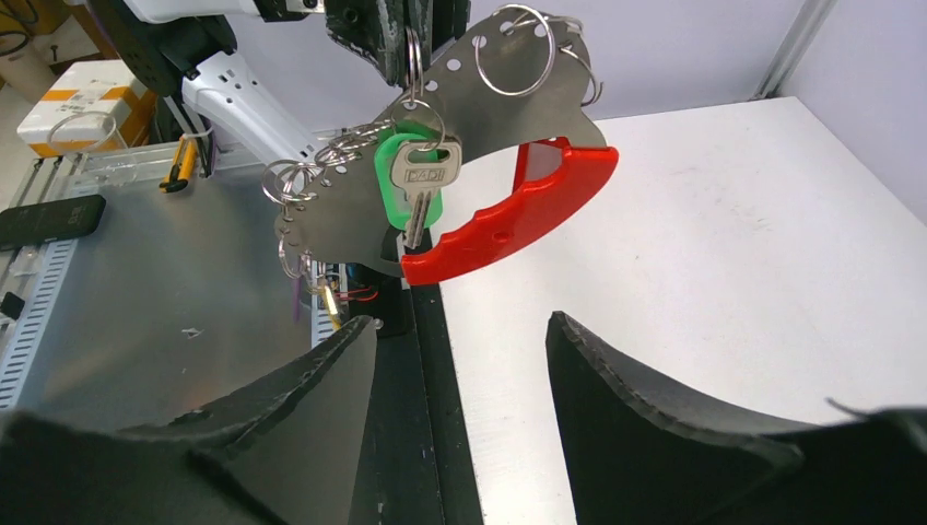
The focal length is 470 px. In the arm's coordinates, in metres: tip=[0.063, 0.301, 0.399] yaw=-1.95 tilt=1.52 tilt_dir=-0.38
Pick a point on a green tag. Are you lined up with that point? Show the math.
Green tag: at (397, 205)
Spot straight below the gripper: (471, 519)
Offset right in the picture ≈ -0.023 m
Offset up in the picture ≈ 0.041 m
Picture right, in the arm's axes = (cos(yaw), sin(yaw)) = (cos(-1.95), sin(-1.95)) = (-0.370, -0.929)
Picture up, in the arm's axes = (-sin(yaw), cos(yaw)) = (0.929, -0.370)
Move = offset right * picture right + offset up * picture up = -0.023 * (-0.370, -0.929) + 0.041 * (0.929, -0.370) = (0.047, 0.006) m
Goal = tip + move = (0.063, 0.301) + (0.047, 0.006) = (0.110, 0.307) m
Length of the move = sqrt(0.047^2 + 0.006^2) = 0.047 m
Lined up (within 0.02 m)? 0.047 >= 0.02, so no
